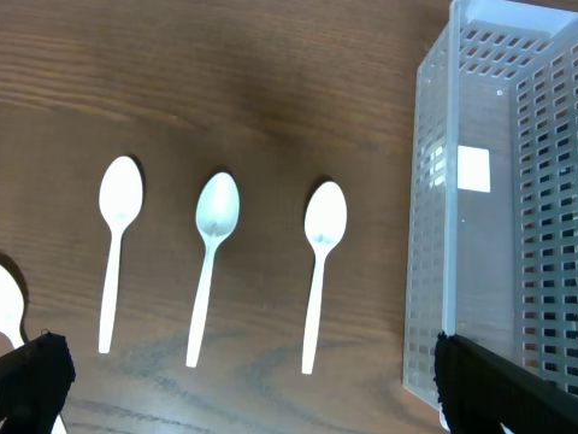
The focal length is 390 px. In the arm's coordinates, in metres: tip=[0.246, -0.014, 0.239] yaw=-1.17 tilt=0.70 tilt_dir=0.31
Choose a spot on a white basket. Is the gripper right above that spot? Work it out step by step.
White basket: pixel (514, 283)
Spot straight below the gripper: (222, 325)
Gap right in the image ~ 0.270 m
Gap up in the image ~ 0.040 m
Image right, in the arm's axes = (cos(yaw), sin(yaw)) = (cos(-1.17), sin(-1.17)) = (0.390, -0.921)
Image up, in the arm's axes = (-sin(yaw), cos(yaw)) = (0.921, 0.390)
Move = gap right * image right + gap up * image up = 0.270 * (0.390, -0.921) + 0.040 * (0.921, 0.390) = (0.142, -0.233) m
Goal = tip + move = (0.246, -0.014) + (0.142, -0.233) = (0.388, -0.247) m
Distance to move = sqrt(0.142**2 + (-0.233)**2) = 0.273 m
Lined up (within 0.02 m)? 0.273 >= 0.02, so no
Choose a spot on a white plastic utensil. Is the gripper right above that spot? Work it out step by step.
White plastic utensil: pixel (217, 211)
Spot straight below the gripper: (222, 325)
Gap right in the image ~ -0.008 m
Gap up in the image ~ 0.097 m
Image right, in the arm's axes = (cos(yaw), sin(yaw)) = (cos(-1.17), sin(-1.17)) = (0.390, -0.921)
Image up, in the arm's axes = (-sin(yaw), cos(yaw)) = (0.921, 0.390)
Move = gap right * image right + gap up * image up = -0.008 * (0.390, -0.921) + 0.097 * (0.921, 0.390) = (0.086, 0.045) m
Goal = tip + move = (0.246, -0.014) + (0.086, 0.045) = (0.332, 0.031) m
Distance to move = sqrt(0.086**2 + 0.045**2) = 0.097 m
Lined up (within 0.02 m)? 0.097 >= 0.02, so no
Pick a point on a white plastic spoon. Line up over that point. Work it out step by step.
White plastic spoon: pixel (121, 197)
Spot straight below the gripper: (222, 325)
Gap right in the image ~ -0.092 m
Gap up in the image ~ 0.108 m
Image right, in the arm's axes = (cos(yaw), sin(yaw)) = (cos(-1.17), sin(-1.17)) = (0.390, -0.921)
Image up, in the arm's axes = (-sin(yaw), cos(yaw)) = (0.921, 0.390)
Move = gap right * image right + gap up * image up = -0.092 * (0.390, -0.921) + 0.108 * (0.921, 0.390) = (0.064, 0.127) m
Goal = tip + move = (0.246, -0.014) + (0.064, 0.127) = (0.310, 0.113) m
Distance to move = sqrt(0.064**2 + 0.127**2) = 0.142 m
Lined up before moving (within 0.02 m)? 0.142 >= 0.02, so no
